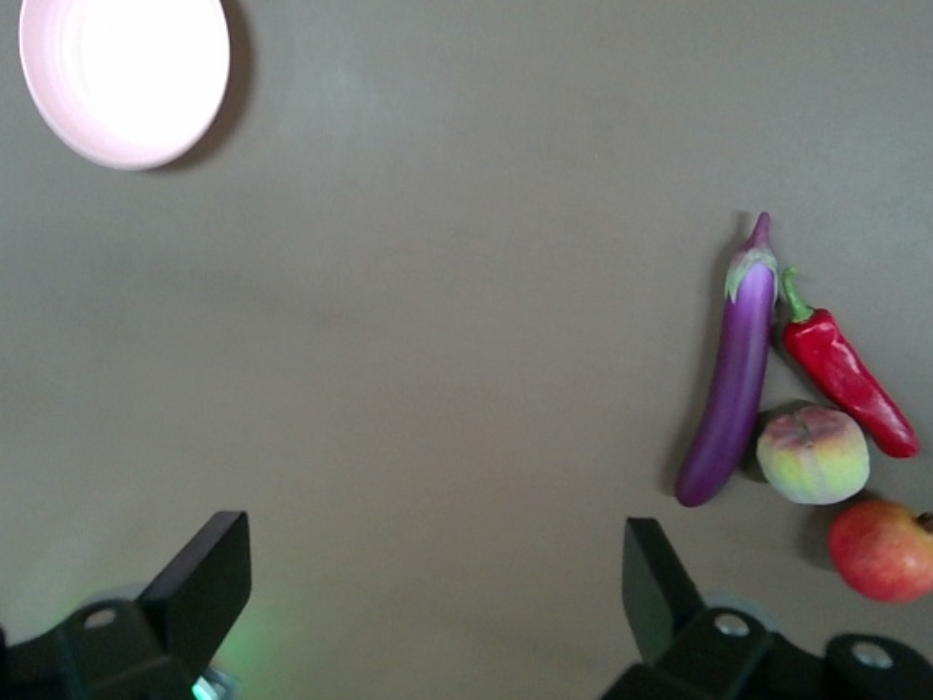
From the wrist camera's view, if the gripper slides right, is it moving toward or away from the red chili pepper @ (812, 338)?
toward
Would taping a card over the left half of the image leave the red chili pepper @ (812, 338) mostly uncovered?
yes
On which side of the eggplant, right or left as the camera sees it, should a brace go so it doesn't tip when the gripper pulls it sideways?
left
